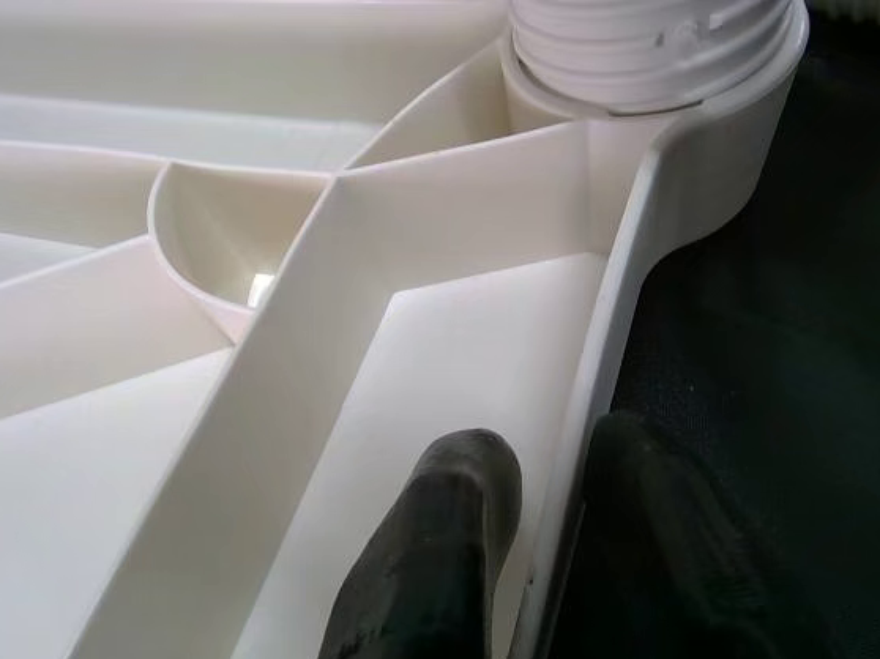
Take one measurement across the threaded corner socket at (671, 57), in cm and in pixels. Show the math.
True size ≈ 4.6 cm
Edge pixels: (516, 57), (764, 57)
Size in the image = 764 − 516 = 248 px
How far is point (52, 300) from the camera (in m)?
0.144
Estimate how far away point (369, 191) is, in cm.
14.1
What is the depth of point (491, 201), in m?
0.136
